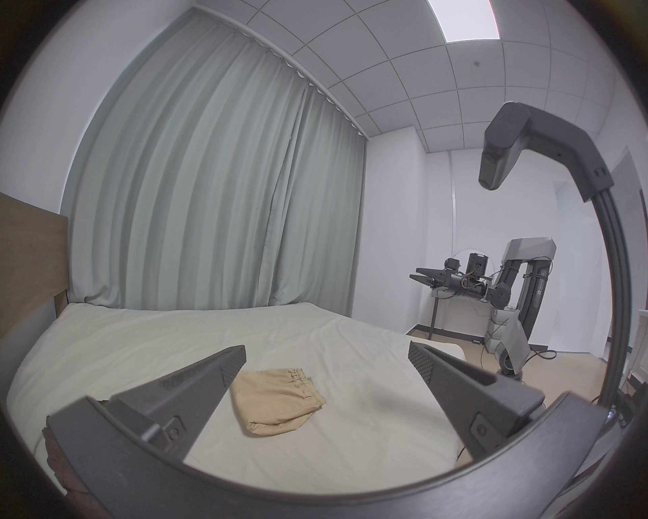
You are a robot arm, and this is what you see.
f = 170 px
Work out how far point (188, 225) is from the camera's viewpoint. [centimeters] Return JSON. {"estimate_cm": 97.1}
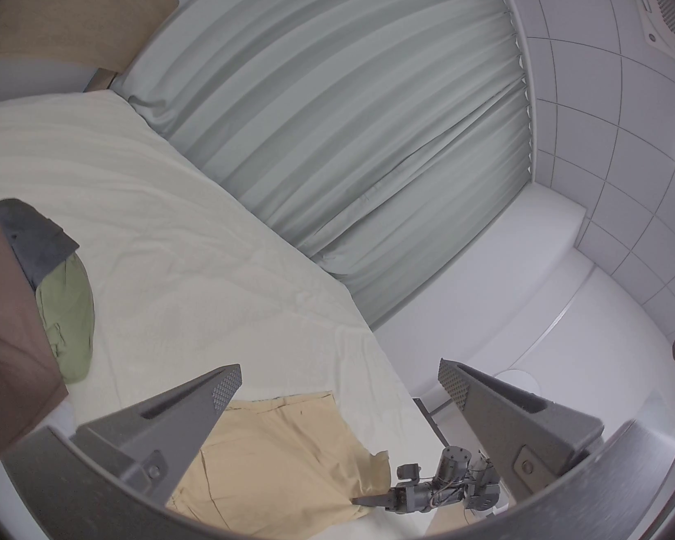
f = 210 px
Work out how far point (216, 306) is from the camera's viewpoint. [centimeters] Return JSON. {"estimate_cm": 42.8}
